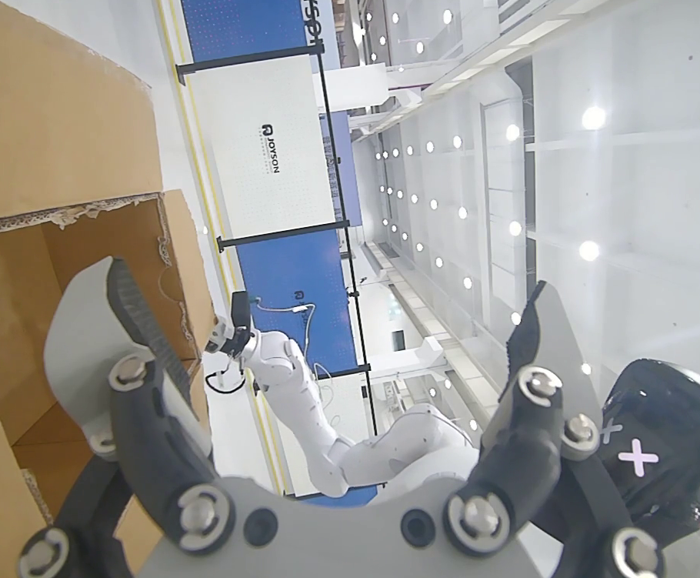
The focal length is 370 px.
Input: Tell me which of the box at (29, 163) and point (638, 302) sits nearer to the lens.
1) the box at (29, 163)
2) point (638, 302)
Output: 1) the box at (29, 163)
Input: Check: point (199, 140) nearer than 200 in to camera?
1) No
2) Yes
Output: 2) Yes
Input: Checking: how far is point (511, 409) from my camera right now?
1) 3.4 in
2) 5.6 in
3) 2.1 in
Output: 1) 3.4 in
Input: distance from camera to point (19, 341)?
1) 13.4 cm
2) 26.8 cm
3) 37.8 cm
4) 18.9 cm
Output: 3) 37.8 cm
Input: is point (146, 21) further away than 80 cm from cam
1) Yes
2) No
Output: 1) Yes
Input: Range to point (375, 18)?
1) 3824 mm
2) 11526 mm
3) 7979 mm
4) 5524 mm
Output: 3) 7979 mm
